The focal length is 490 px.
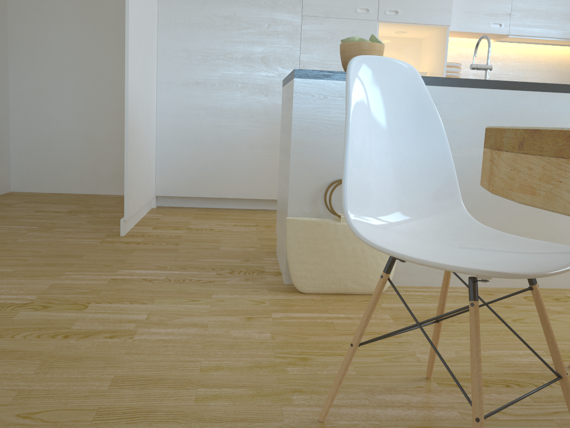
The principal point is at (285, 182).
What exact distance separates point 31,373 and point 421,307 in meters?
1.41

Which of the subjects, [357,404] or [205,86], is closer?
[357,404]

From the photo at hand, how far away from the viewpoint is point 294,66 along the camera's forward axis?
3872 mm

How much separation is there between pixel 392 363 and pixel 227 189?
2.60m

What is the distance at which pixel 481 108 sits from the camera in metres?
2.20

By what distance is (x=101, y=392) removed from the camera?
1289 millimetres

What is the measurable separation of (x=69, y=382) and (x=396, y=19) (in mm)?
3475

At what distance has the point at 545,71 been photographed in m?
4.66

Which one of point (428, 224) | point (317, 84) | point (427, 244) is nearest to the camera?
point (427, 244)

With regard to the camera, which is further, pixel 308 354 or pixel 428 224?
pixel 308 354

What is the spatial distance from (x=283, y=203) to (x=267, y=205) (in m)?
1.67

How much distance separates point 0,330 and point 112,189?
9.65 ft

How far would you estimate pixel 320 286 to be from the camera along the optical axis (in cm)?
209

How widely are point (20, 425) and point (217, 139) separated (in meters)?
2.90

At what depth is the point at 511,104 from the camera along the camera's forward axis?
2.21 metres

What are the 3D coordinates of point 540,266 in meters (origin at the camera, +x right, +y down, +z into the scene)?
(0.49, 0.16, 0.95)

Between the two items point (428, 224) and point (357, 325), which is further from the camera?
point (357, 325)

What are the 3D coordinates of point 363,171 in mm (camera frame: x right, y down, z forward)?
(186, -26, 1165)

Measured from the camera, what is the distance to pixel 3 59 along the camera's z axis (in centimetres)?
416

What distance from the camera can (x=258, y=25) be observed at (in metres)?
3.81

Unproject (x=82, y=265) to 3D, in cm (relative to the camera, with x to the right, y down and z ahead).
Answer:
(-97, 39, 235)

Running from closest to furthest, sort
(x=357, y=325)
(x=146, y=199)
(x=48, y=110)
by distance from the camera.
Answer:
(x=357, y=325) < (x=146, y=199) < (x=48, y=110)

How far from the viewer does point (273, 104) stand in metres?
3.89
